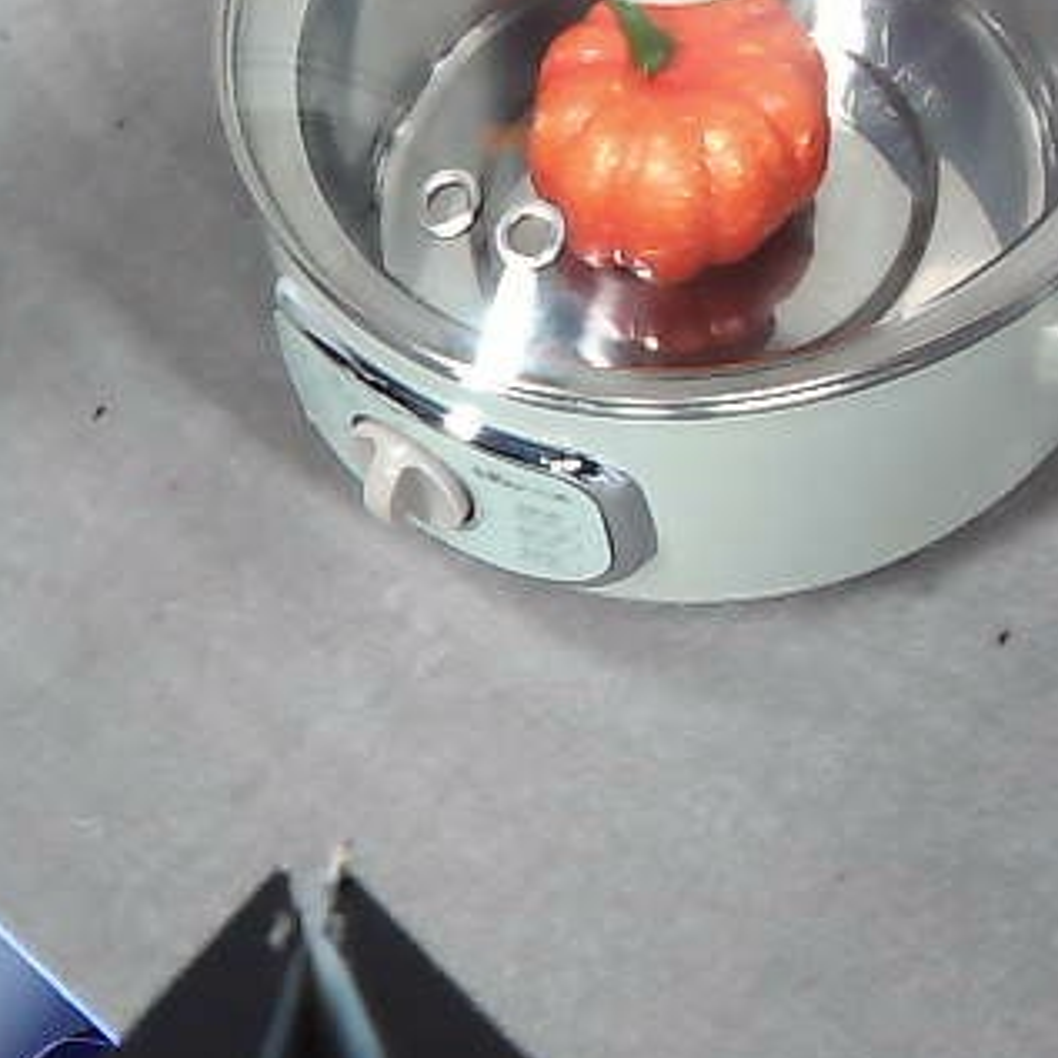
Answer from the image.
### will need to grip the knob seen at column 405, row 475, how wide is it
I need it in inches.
Somewhere near 1.4 inches.

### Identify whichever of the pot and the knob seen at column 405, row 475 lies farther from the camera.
The knob is the farther one.

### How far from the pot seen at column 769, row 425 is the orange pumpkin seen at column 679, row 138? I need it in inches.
3.9 inches or so.

